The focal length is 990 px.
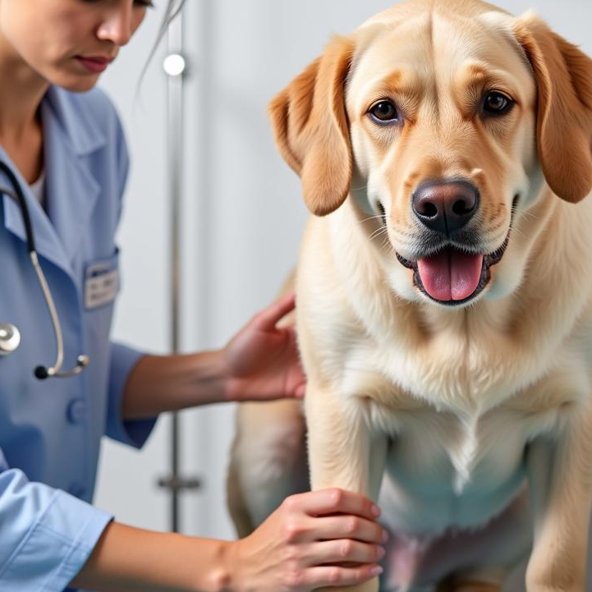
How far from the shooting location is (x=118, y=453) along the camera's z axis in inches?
86.0

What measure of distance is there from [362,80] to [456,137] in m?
0.13

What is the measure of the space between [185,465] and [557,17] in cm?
121

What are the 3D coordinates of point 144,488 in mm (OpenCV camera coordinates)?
(-333, 421, 2182)

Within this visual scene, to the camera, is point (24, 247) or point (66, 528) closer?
point (66, 528)

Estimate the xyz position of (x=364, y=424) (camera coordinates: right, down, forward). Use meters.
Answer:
(0.07, 0.14, 1.07)

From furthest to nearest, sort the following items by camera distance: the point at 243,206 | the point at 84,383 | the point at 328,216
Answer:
1. the point at 243,206
2. the point at 84,383
3. the point at 328,216

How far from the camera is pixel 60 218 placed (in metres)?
1.35

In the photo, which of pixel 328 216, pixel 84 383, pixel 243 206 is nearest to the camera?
pixel 328 216

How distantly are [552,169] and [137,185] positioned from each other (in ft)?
4.37

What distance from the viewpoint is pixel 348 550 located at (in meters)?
1.01

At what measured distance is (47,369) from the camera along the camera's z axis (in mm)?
1255

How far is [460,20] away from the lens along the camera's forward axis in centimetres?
99

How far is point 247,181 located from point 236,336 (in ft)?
2.32

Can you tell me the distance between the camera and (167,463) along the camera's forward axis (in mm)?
2172

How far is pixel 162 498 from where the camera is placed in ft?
7.13

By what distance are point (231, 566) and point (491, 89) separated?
0.56 metres

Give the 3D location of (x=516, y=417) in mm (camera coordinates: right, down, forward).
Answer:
(232, 128, 1051)

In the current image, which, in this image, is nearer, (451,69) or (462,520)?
(451,69)

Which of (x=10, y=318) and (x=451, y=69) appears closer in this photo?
(x=451, y=69)

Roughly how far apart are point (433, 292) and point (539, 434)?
0.25 metres

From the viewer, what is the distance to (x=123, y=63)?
6.96 ft

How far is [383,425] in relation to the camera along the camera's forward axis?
1077 mm
